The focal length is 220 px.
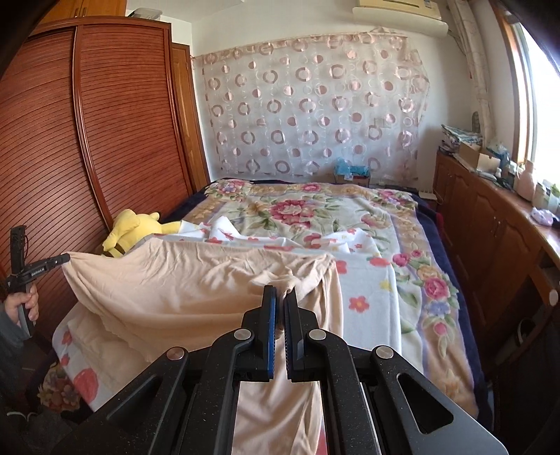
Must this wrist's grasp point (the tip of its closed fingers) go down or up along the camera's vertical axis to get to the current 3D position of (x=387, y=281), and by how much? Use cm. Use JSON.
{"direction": "down", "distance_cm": 3.6}

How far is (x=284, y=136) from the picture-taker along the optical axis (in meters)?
1.825

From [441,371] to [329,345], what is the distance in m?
0.570

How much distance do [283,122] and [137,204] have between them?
1409 millimetres

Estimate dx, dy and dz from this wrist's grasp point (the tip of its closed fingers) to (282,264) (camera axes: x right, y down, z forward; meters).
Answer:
(0.006, 0.010, 0.254)

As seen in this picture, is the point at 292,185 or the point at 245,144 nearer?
the point at 292,185

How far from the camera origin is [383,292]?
1.024 ft

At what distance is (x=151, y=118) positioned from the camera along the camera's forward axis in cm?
92.2

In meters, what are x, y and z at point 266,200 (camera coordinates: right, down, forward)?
(-0.070, -0.225, 1.263)

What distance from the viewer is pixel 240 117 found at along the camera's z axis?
181.0 cm

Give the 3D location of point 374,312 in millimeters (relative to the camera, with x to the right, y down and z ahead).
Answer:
(142, 109, 284)

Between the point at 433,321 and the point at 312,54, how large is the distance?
1.980 meters

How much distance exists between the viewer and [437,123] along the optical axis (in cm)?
129.0

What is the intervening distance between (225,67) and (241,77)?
21.4 cm

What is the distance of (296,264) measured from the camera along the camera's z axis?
14.57 inches

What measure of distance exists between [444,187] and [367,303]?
1.705 metres

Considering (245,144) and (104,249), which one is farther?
(245,144)

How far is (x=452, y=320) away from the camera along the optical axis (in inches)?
18.06

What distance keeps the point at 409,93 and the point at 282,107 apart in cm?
113.0

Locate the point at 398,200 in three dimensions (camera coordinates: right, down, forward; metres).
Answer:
(0.699, -0.223, 1.115)

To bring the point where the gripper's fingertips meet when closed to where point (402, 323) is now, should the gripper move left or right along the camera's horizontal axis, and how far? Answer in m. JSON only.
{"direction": "right", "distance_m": 0.348}

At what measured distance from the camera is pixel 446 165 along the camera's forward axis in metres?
1.293

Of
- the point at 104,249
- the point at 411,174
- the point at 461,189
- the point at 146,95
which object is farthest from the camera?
the point at 411,174

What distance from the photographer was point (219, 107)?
1.784 m

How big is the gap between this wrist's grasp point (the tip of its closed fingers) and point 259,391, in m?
0.152

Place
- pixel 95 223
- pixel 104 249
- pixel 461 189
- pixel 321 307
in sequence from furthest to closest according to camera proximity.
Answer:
pixel 461 189
pixel 95 223
pixel 104 249
pixel 321 307

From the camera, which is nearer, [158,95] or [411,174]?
[158,95]
